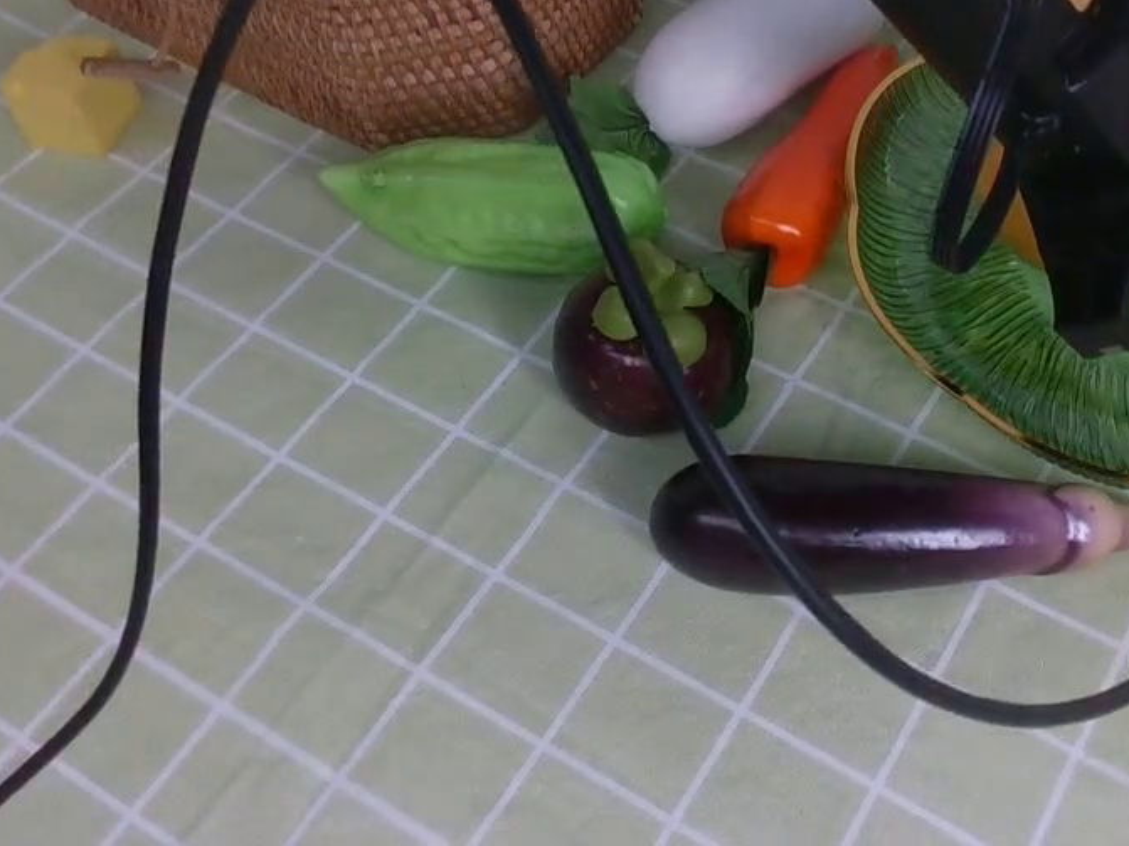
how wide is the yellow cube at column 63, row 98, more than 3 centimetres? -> yes
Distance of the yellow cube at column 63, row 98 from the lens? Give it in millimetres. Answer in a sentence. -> Relative to the camera, the yellow cube at column 63, row 98 sits at a depth of 619 millimetres.
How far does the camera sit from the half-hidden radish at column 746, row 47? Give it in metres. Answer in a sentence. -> The estimated depth of the half-hidden radish at column 746, row 47 from the camera is 0.608 metres.
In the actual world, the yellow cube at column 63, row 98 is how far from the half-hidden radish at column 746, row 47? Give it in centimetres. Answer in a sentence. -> A string stretched from the yellow cube at column 63, row 98 to the half-hidden radish at column 746, row 47 would measure 27.6 centimetres.
